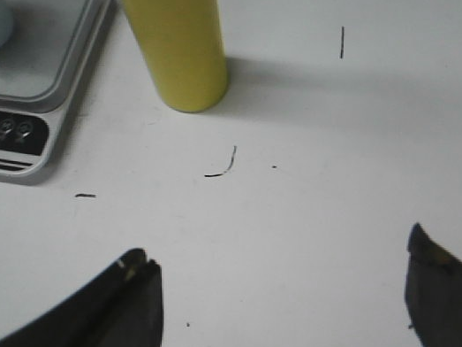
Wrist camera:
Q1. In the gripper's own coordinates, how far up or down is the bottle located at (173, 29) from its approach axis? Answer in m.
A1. up 0.049m

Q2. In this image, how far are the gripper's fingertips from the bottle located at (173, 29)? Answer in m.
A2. 0.211m

